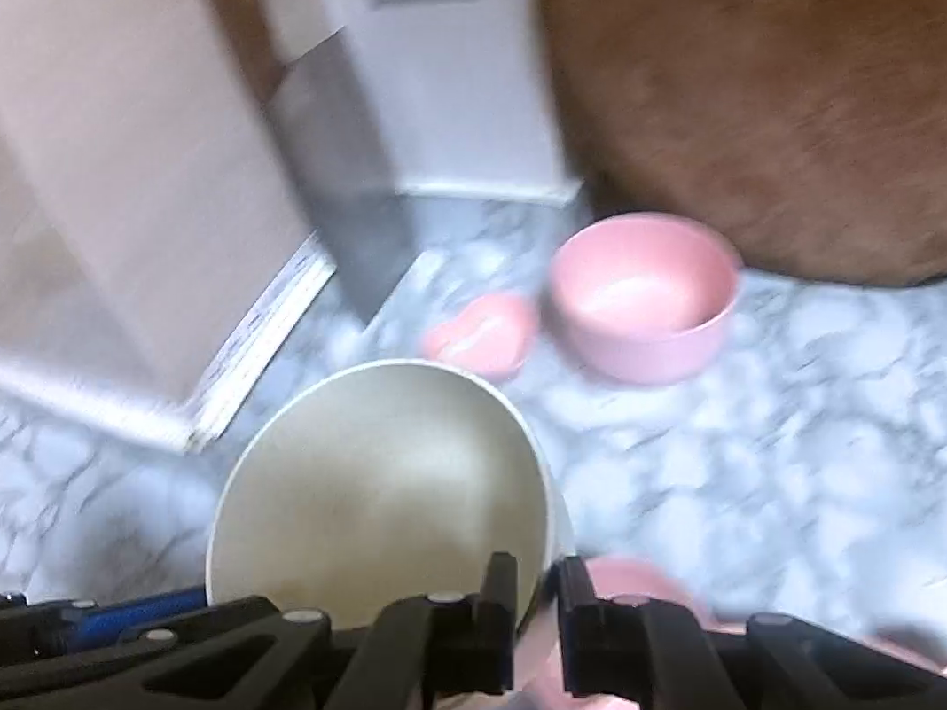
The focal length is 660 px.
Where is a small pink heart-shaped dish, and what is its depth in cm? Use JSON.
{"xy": [485, 336], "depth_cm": 42.8}
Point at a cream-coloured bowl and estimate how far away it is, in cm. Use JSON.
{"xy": [374, 495], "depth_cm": 20.2}
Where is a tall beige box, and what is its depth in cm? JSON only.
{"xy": [73, 167], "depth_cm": 23.1}
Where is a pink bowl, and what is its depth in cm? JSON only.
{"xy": [640, 300], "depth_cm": 43.6}
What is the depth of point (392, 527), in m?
0.20
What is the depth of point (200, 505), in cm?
38.2
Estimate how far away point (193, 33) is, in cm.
27.0
